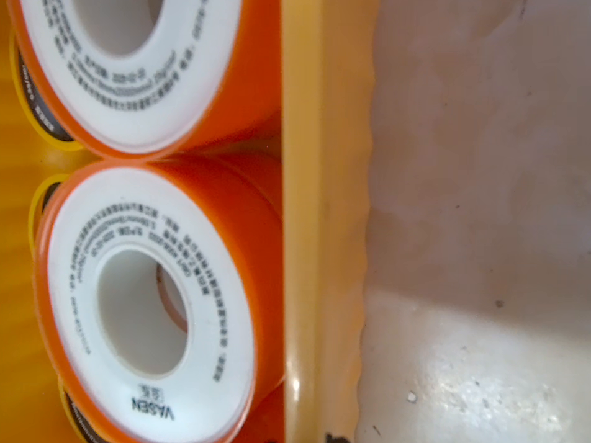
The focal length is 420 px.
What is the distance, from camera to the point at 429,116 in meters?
0.111

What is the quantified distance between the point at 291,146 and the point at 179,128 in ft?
0.122

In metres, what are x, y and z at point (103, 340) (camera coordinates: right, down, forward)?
(-0.053, 0.031, 0.116)

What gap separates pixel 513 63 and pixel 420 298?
6.3 cm

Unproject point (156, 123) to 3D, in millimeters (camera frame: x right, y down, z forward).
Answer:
(-32, -21, 98)

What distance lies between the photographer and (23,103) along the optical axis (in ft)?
0.561

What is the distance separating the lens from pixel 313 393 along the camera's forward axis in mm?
77

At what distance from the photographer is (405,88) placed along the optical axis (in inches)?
4.45

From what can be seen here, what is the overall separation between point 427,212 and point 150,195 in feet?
0.240

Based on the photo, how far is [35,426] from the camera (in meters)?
0.184

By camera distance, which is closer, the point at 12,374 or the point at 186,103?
the point at 186,103

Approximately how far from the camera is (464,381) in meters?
0.120

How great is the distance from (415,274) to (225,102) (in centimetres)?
7.0

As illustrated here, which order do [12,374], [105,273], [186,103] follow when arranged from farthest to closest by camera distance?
[12,374], [105,273], [186,103]

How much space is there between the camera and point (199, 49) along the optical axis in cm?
8.8

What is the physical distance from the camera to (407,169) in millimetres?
117

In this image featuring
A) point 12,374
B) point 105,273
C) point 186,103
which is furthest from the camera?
point 12,374

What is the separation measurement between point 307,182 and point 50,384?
0.595ft

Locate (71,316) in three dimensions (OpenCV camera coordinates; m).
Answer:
(-0.064, 0.025, 0.121)

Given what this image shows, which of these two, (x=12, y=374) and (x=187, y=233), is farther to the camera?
(x=12, y=374)

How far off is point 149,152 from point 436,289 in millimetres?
84

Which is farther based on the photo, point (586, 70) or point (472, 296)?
point (472, 296)

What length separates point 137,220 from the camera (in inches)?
4.09
